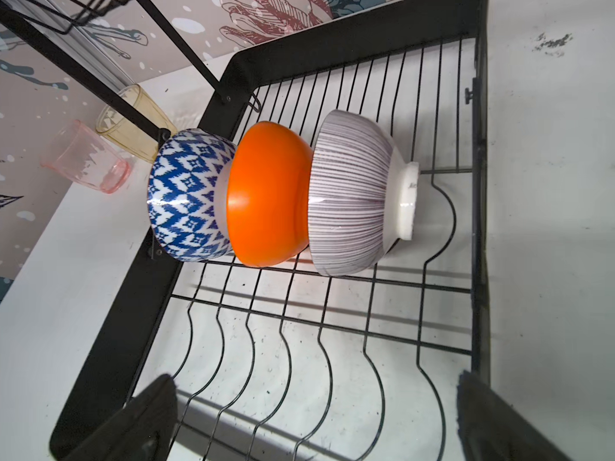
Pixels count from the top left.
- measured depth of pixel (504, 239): 21.1 cm
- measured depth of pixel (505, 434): 6.7 cm
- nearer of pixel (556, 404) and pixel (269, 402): pixel (556, 404)
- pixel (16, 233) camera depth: 57.8 cm
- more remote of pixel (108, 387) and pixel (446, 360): pixel (108, 387)
